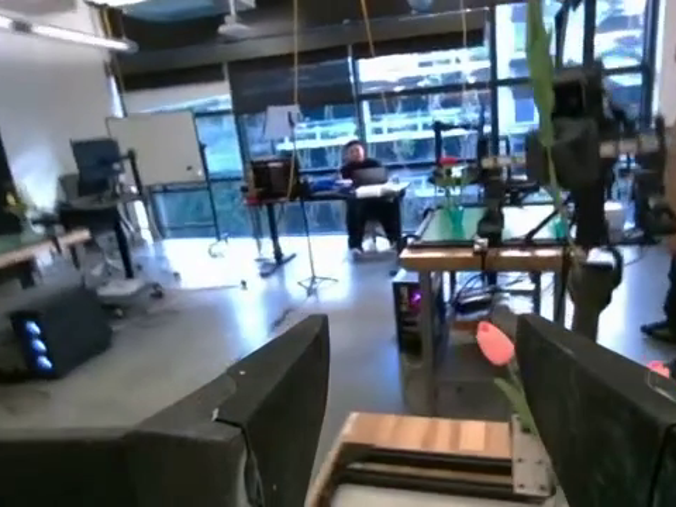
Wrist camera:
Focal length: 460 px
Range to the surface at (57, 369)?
3.04 m.
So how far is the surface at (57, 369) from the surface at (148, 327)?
0.76 m.
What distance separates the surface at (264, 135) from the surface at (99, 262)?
2.14 m.
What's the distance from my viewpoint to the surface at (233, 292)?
4.24 m.
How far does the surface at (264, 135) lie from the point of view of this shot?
5.13 m.
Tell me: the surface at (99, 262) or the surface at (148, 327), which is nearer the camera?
The surface at (148, 327).
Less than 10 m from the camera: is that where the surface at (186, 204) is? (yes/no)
Yes.
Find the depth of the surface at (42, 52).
4.48 m.
